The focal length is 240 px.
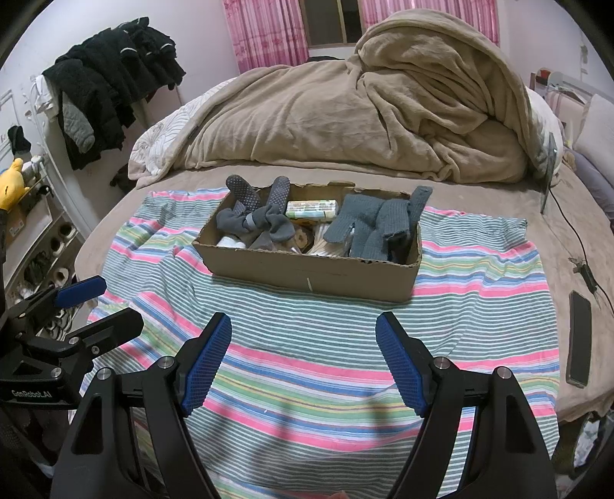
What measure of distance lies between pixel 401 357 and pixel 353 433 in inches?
5.62

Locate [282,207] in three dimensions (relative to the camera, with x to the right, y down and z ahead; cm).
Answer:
(-2.6, -5.6, 29.2)

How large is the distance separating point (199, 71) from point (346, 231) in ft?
8.428

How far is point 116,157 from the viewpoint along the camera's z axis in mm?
1299

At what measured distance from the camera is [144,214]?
418 millimetres

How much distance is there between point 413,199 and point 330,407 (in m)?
0.239

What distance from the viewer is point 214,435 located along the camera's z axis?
0.603 ft

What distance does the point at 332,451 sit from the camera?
6.09 inches

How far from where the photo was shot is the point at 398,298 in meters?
0.237

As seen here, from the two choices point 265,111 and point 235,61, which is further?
point 235,61

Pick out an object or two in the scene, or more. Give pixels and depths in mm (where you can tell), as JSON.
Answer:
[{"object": "printed roll", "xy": [313, 209], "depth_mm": 284}, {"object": "striped cloth", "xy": [479, 291], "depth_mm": 220}, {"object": "heaped tan blanket", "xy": [383, 114], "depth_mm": 415}, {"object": "brown cardboard box", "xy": [307, 275], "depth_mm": 245}, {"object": "phone", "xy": [579, 338]}]

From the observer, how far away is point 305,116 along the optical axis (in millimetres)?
467

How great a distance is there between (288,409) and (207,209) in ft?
1.235

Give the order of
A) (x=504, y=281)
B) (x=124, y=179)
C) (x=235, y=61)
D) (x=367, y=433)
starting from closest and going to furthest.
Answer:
(x=367, y=433), (x=504, y=281), (x=124, y=179), (x=235, y=61)

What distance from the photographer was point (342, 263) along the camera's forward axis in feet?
0.701

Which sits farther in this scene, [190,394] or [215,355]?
[215,355]

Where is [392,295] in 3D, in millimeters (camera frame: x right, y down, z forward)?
(94, 46, 235)

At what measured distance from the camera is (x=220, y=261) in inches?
10.73
